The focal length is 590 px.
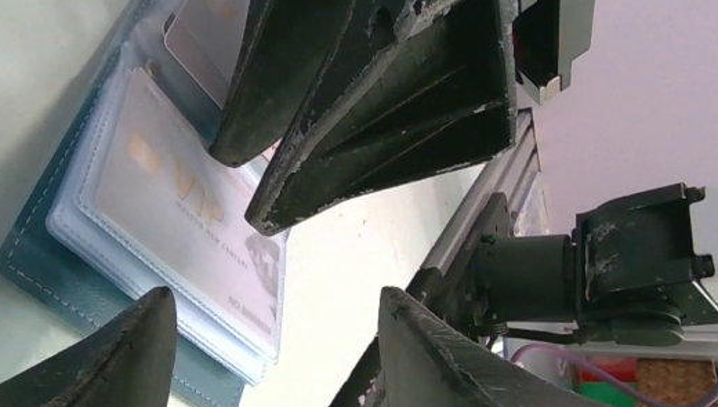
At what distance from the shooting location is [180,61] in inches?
6.93

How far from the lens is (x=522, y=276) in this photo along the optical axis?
0.424 metres

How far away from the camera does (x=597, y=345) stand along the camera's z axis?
77.0 centimetres

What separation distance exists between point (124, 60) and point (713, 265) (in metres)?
0.332

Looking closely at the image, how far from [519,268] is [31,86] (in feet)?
1.156

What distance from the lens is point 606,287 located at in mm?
382

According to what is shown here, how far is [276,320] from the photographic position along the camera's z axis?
0.202 metres

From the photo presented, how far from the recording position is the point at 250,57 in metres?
0.174

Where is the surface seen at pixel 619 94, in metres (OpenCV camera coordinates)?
(0.273, -0.115, 0.675)

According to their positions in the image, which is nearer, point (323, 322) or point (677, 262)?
point (323, 322)

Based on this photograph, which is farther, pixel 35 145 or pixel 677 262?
pixel 677 262

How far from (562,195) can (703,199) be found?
366 mm

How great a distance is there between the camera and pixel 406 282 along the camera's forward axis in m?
0.349

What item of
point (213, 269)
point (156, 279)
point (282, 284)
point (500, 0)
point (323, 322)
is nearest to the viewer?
point (500, 0)

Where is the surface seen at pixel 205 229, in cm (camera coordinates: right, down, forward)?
(-4.8, 0.8, 17.8)

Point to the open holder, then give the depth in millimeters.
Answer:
[46, 271], 133 millimeters

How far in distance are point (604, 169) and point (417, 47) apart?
2.038 ft

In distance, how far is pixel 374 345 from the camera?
1.001ft
